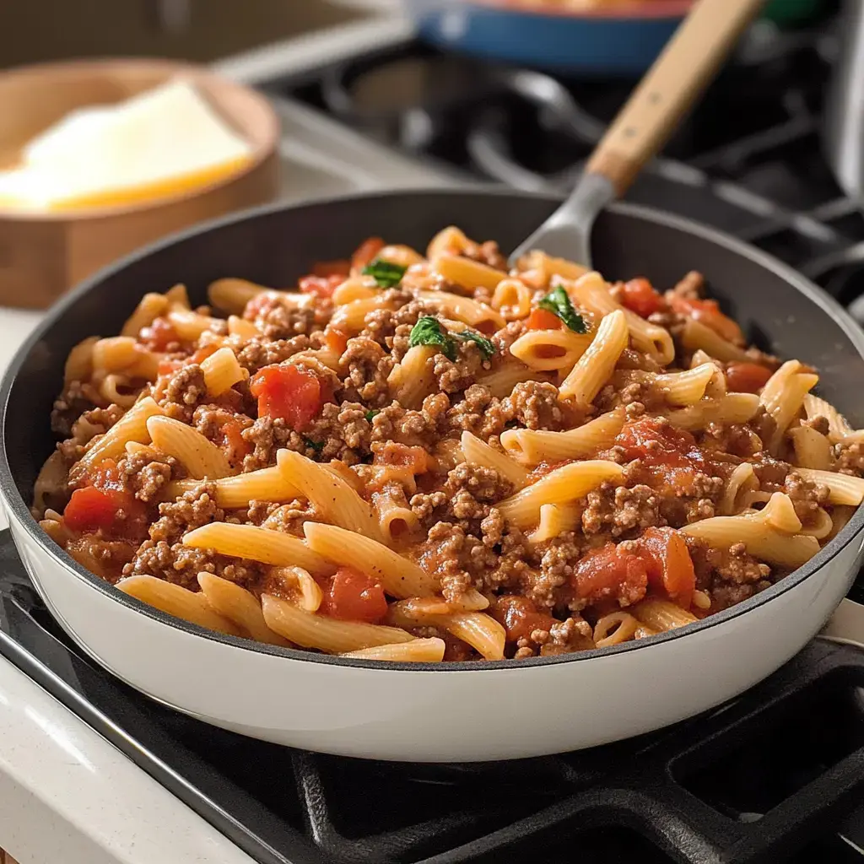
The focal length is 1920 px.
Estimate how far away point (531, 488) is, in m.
0.661
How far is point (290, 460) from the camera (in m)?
0.648
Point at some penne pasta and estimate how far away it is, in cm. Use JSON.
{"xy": [325, 629], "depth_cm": 61.8}
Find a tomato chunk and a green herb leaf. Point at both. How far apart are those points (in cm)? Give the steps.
Tomato chunk: at (668, 564), depth: about 63.1 cm
Green herb leaf: at (564, 310), depth: about 70.4 cm
Offset in the image plane: about 9.3 cm
Depth offset = 70.4 - 63.1 = 7.3 cm
Total distance = sqrt(offset in the image plane^2 + depth offset^2) = sqrt(9.3^2 + 7.3^2) = 11.8 cm
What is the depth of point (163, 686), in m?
0.589
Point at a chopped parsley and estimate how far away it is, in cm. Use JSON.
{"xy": [446, 337], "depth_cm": 68.8}
